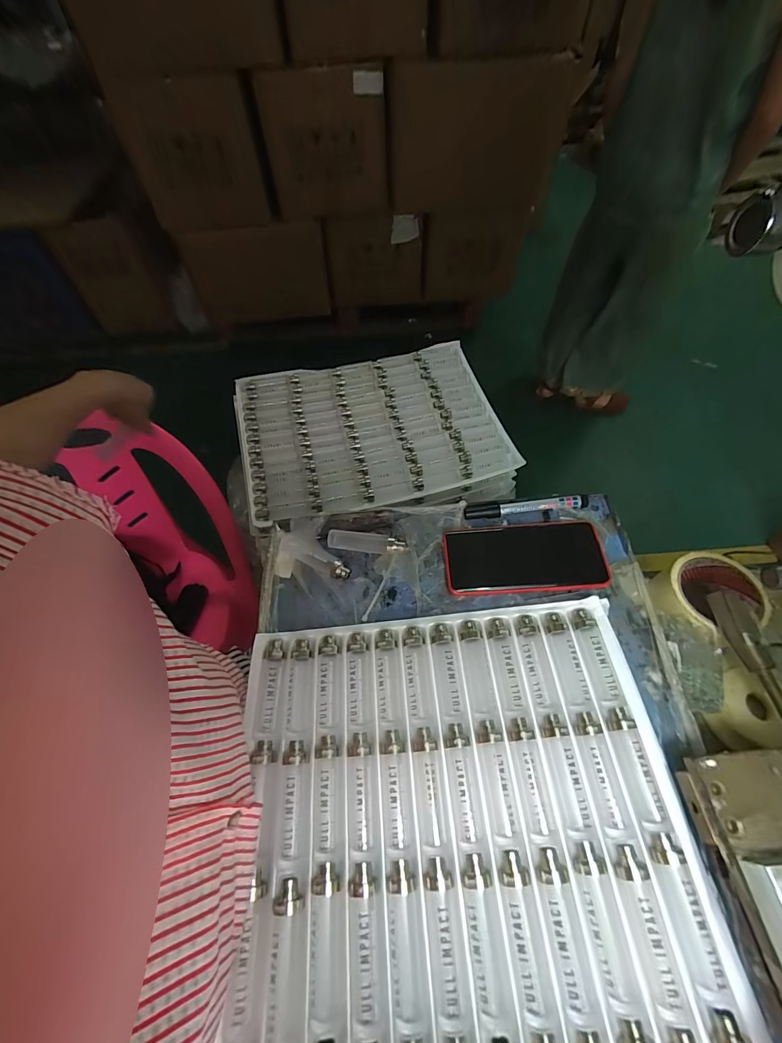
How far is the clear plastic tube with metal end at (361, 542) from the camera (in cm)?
44.2
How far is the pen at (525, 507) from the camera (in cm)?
44.7
